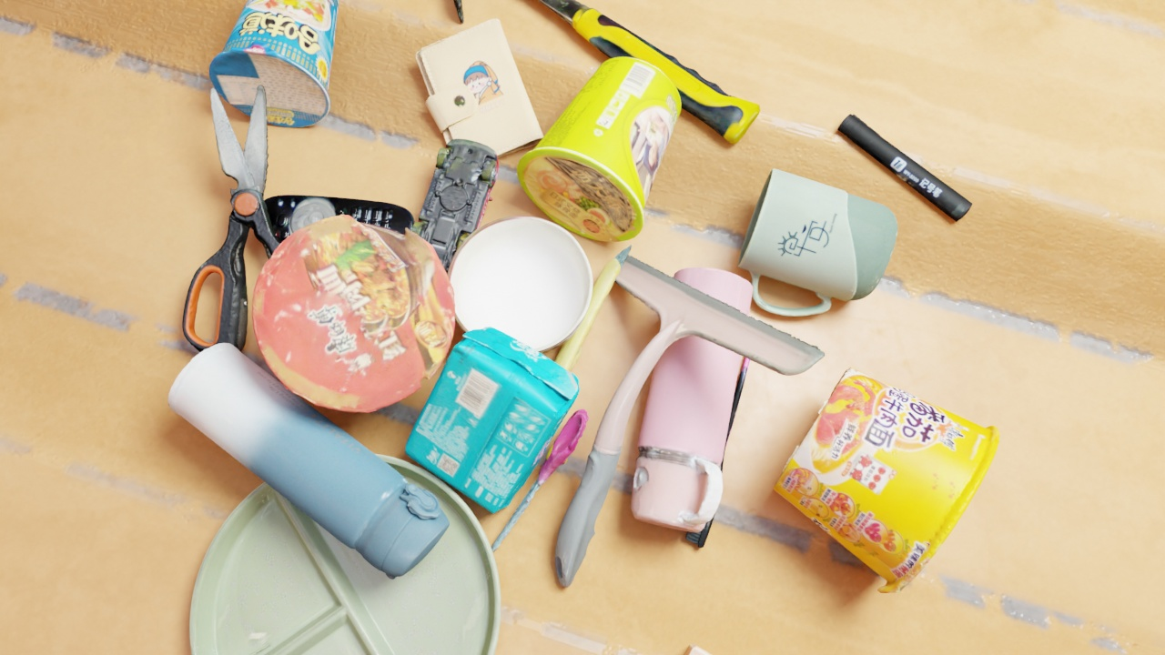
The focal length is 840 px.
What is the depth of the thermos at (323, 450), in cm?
60.8
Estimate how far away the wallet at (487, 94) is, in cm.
73.1
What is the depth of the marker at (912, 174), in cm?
72.7
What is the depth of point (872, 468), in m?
0.55
